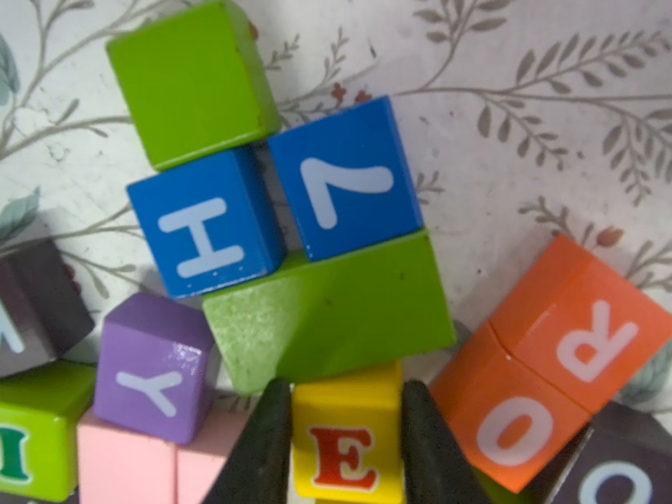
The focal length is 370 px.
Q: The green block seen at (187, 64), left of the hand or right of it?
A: Left, judging by the image.
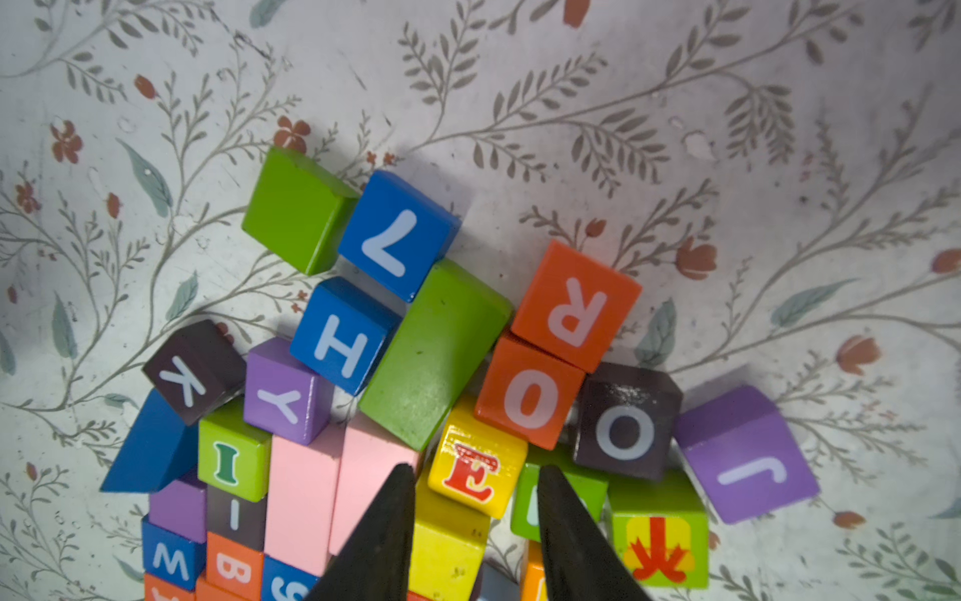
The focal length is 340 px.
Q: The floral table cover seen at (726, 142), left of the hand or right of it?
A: Right, judging by the image.
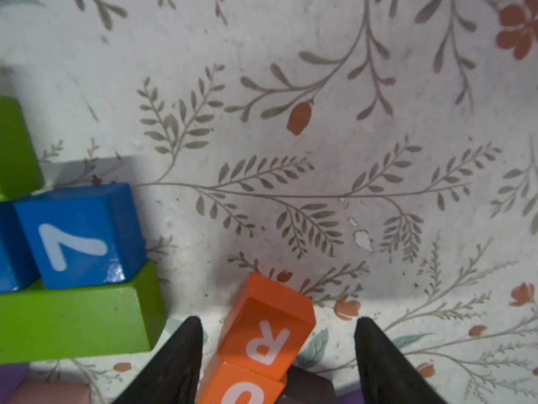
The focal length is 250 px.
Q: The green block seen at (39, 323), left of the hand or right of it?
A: Left, judging by the image.
